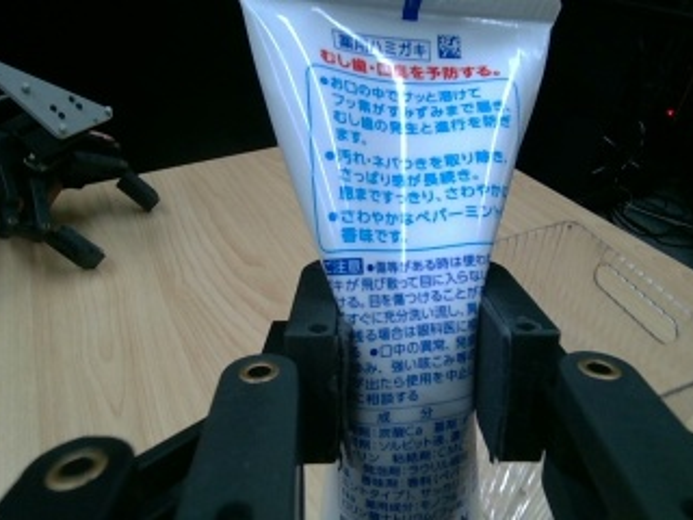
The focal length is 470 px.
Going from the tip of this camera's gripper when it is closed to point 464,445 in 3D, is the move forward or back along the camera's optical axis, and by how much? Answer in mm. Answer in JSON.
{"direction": "back", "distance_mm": 22}

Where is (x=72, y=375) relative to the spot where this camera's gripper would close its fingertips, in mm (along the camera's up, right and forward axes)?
(-69, -195, 204)

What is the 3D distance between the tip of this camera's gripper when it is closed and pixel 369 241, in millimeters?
35

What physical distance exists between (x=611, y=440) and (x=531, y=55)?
6.2 centimetres

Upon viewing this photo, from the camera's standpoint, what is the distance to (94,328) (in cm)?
35.1

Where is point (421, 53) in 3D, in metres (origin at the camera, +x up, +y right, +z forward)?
(0.034, 0.012, 0.077)

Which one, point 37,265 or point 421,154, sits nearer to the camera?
point 421,154

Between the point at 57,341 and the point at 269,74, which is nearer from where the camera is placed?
the point at 269,74

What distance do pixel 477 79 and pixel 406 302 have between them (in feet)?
0.130

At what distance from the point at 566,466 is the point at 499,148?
52mm

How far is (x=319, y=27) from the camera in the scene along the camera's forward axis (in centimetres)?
7.6

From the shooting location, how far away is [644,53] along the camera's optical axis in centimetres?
154.9

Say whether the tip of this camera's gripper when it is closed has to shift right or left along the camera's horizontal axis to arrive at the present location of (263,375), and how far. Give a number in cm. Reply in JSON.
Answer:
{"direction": "left", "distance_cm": 2.5}

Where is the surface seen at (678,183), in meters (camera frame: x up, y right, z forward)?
(0.327, 1.414, 1.945)

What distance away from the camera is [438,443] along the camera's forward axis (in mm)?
87

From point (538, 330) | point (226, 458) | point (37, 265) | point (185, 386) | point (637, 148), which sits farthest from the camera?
point (637, 148)

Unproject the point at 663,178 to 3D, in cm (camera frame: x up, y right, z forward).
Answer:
(34.7, 135.5, 195.6)

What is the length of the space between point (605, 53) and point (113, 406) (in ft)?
5.417

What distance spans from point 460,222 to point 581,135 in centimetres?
175.3

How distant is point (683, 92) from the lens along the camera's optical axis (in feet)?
5.716

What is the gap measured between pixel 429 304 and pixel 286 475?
0.135 ft

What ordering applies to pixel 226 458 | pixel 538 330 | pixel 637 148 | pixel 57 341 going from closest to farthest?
pixel 226 458
pixel 538 330
pixel 57 341
pixel 637 148

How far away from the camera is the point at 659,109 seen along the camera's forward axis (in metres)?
1.728

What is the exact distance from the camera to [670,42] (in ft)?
5.194

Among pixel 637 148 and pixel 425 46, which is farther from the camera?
pixel 637 148

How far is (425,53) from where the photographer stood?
0.077 m

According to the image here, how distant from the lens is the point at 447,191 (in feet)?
0.263
